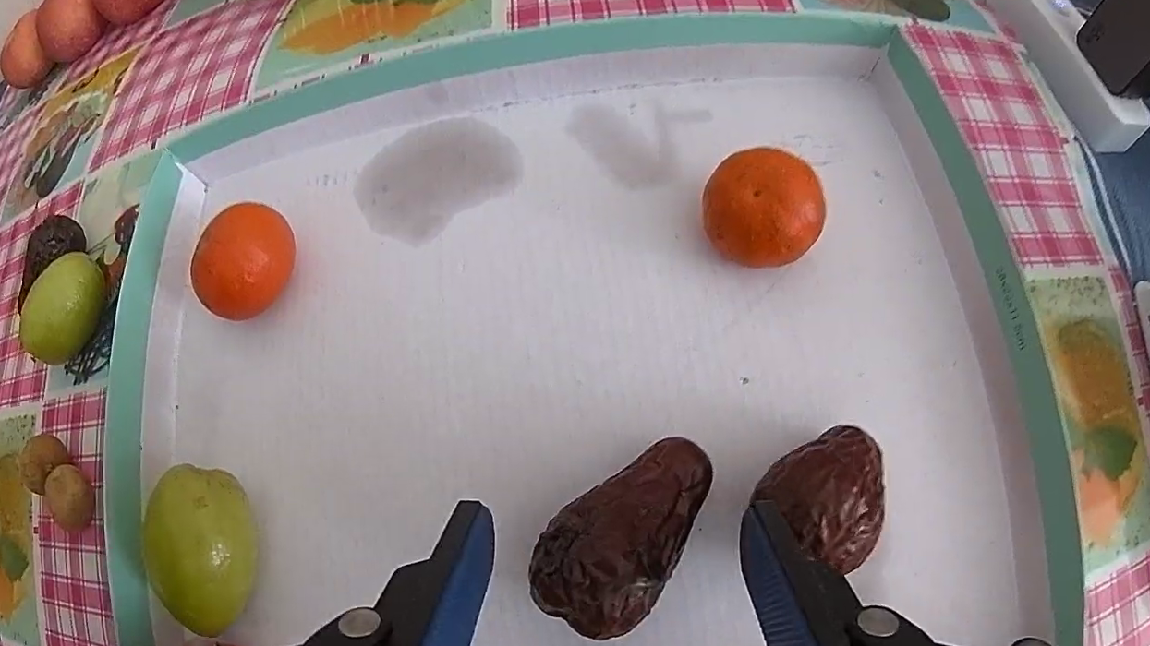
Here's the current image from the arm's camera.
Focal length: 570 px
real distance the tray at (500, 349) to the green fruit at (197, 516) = 4.0in
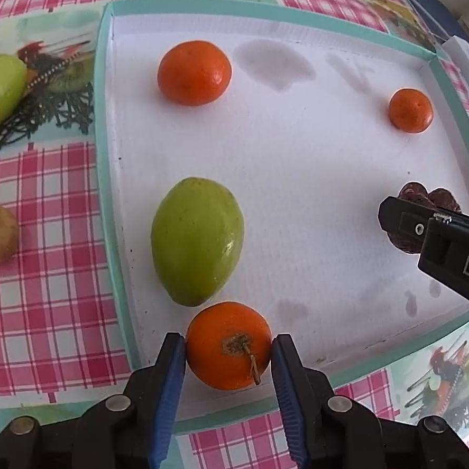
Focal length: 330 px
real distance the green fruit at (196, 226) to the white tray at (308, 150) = 4.0in
